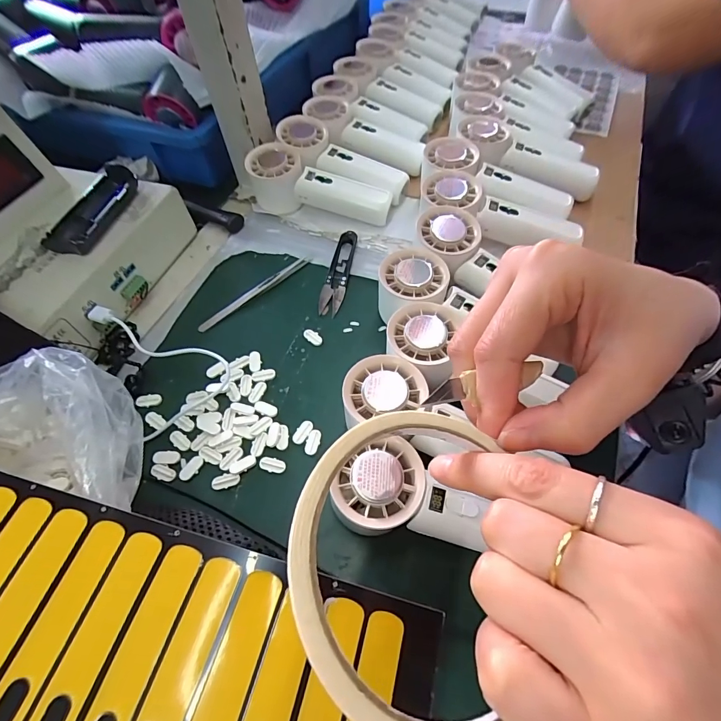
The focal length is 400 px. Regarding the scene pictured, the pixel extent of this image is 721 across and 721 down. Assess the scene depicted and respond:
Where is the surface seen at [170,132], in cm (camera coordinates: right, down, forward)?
(-20.9, -25.2, 43.5)

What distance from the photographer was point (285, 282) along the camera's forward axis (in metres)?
0.400

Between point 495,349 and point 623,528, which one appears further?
point 495,349

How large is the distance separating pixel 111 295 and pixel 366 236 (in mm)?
252

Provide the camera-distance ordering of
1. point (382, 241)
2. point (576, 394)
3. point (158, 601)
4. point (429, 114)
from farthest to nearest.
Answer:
point (429, 114) → point (382, 241) → point (158, 601) → point (576, 394)

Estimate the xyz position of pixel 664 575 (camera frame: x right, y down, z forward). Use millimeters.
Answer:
(75, 53, 97)

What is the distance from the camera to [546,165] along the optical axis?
428 millimetres

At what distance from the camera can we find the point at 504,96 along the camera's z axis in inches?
19.25

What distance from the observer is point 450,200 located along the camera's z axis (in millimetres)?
374

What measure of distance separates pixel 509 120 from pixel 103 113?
0.465m

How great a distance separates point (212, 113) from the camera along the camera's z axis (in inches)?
17.17

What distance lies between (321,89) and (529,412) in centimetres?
51.8

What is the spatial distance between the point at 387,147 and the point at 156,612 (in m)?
0.477

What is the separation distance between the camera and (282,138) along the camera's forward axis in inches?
17.24

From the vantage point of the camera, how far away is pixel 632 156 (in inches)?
18.97

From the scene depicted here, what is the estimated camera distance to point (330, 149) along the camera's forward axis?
0.447 meters

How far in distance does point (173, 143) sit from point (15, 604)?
0.442 metres

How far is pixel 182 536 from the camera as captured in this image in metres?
0.188

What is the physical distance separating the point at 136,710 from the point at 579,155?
567mm

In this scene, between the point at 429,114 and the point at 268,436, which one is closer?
the point at 268,436

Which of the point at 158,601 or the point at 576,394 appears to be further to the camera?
the point at 158,601

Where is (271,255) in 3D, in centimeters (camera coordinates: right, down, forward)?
(-9.4, -11.2, 41.9)

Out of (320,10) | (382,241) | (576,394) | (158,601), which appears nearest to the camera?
(576,394)
